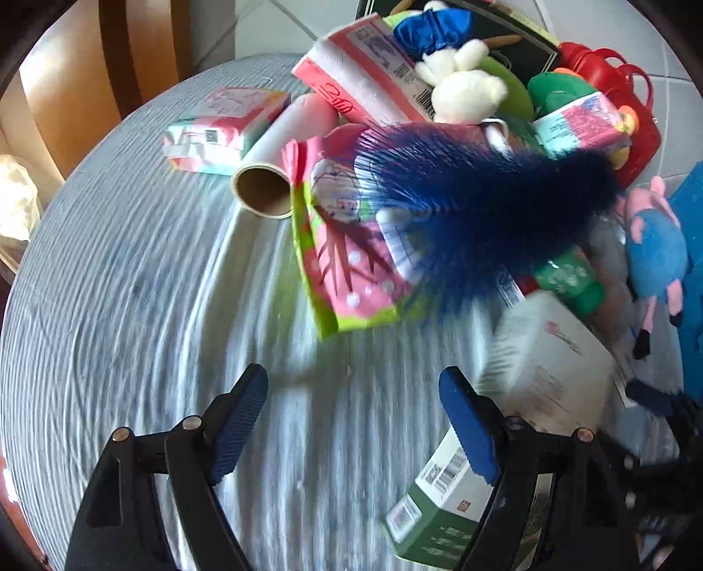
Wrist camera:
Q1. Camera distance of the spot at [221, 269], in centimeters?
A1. 14.2 cm.

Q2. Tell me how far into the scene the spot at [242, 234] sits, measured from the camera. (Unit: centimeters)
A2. 15.6 cm.

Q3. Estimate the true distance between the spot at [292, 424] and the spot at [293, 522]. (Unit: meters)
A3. 0.054 m.

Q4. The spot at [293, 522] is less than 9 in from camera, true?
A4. Yes.

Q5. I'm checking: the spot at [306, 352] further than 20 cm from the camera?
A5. No.

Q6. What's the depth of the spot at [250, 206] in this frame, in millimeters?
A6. 155 mm.

